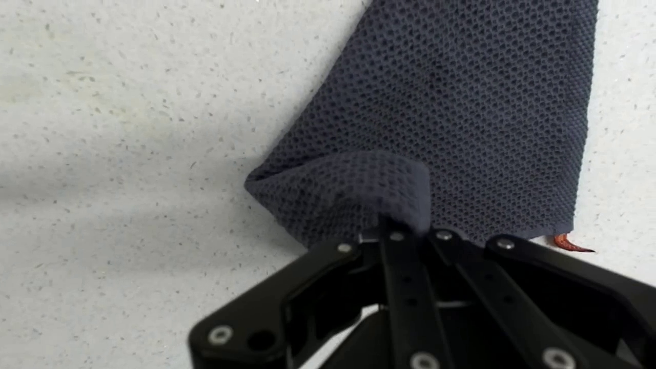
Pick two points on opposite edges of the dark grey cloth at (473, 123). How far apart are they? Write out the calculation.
Real size ≈ 19.5 cm
Endpoints: (294, 123), (586, 123)
Apparent size = 586 - 294 = 292 px
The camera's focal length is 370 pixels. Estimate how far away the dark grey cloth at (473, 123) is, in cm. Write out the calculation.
Distance = focal length * real size / apparent size = 370 * 19.5 / 292 = 24.7 cm
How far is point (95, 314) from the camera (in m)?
0.264
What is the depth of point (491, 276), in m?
0.097
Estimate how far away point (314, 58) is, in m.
0.217
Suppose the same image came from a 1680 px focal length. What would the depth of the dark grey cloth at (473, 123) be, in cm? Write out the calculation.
Distance = focal length * real size / apparent size = 1680 * 19.5 / 292 = 112.2 cm
